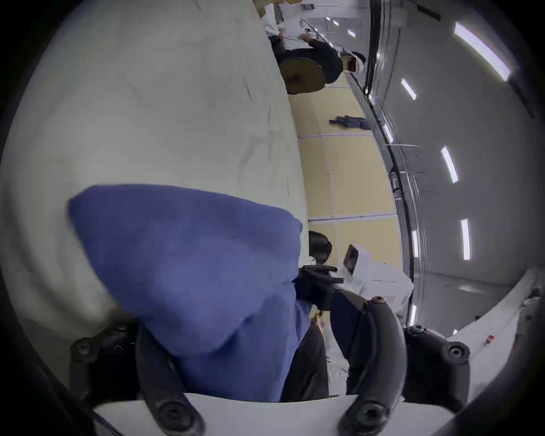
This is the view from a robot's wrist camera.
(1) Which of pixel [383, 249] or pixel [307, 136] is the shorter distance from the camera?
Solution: pixel [383, 249]
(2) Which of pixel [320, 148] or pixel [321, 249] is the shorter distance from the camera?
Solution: pixel [321, 249]
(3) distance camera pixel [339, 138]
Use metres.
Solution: 1.60 m
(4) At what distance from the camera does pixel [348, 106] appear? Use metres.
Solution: 1.66 m
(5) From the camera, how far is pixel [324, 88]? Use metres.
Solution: 1.79 m
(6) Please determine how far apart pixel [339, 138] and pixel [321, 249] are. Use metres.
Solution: 1.28 m
